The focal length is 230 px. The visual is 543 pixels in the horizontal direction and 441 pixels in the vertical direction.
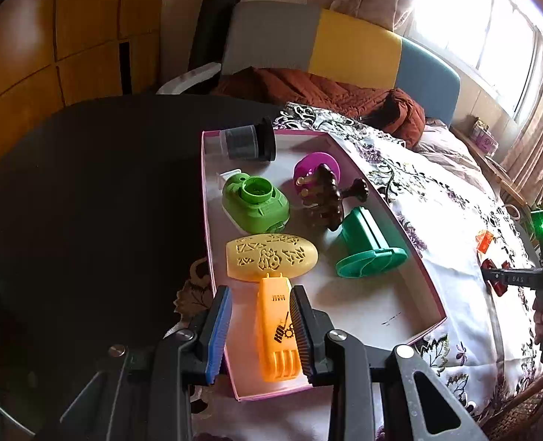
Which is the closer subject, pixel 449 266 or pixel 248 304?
pixel 248 304

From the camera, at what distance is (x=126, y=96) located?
0.446 m

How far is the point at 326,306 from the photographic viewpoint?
0.173 m

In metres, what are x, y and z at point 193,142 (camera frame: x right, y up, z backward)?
(-0.114, 0.116, -0.310)

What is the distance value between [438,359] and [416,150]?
2.212ft

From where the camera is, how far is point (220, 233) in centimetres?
20.4

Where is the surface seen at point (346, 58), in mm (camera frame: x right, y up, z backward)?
(314, 670, -731)

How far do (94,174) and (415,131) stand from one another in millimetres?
841

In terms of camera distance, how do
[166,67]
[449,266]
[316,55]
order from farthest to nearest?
[166,67] → [316,55] → [449,266]

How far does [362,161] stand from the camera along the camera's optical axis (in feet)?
1.178

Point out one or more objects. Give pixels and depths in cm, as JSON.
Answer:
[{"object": "dark tabletop", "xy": [91, 202], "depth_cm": 21.0}, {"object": "pink-rimmed tray", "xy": [419, 268], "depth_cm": 18.4}, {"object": "black-capped jar", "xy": [247, 142], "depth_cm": 25.7}, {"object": "green toy", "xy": [256, 203], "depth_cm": 18.8}]

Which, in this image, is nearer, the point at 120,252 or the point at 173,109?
the point at 120,252

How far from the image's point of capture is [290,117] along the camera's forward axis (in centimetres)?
40.7

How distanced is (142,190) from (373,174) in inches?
13.05

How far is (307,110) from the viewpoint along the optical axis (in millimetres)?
422

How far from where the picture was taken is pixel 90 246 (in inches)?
6.81

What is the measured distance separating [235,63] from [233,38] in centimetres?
12.7

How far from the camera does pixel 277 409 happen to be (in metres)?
0.115
